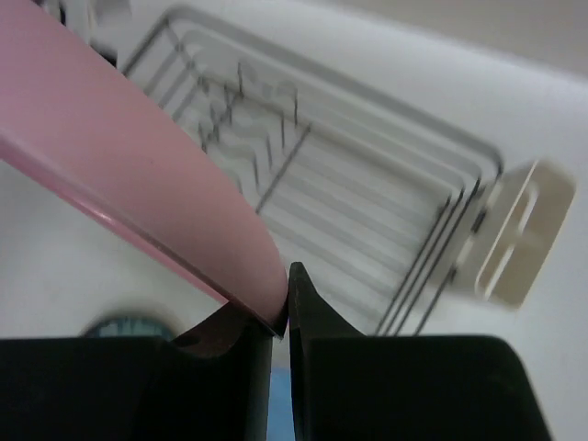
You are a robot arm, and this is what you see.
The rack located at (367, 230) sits 17 in from the camera.
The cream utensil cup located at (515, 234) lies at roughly 12 in from the camera.
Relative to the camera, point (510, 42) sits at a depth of 18 in.
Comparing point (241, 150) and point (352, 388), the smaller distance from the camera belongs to point (352, 388).
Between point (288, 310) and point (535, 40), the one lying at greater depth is point (535, 40).
